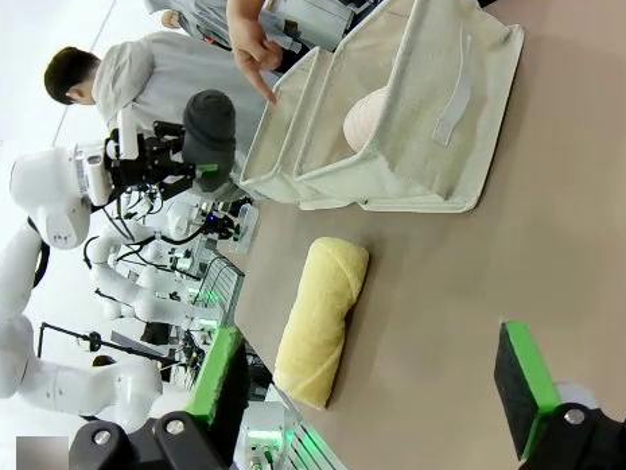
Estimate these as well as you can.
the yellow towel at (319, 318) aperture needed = 3.0 inches
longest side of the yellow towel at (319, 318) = 8.4 inches
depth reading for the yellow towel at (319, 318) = 23.5 inches
